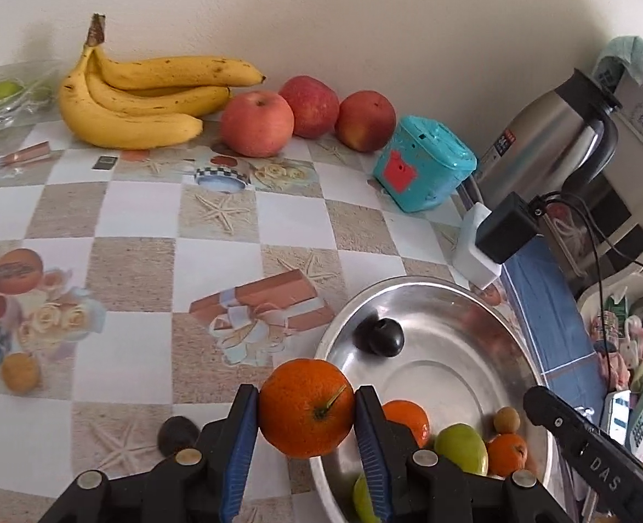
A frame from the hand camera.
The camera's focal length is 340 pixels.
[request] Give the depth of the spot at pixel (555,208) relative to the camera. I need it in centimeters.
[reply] approx. 55.5 cm
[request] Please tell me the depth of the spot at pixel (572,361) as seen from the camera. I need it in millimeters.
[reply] approx. 345 mm
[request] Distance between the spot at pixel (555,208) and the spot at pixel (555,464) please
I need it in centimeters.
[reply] approx. 49.9 cm
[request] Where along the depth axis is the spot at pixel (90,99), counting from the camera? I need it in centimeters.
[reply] approx. 24.9 cm
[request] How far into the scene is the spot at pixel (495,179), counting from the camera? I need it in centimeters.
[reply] approx. 42.9 cm
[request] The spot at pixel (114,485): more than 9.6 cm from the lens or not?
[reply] no
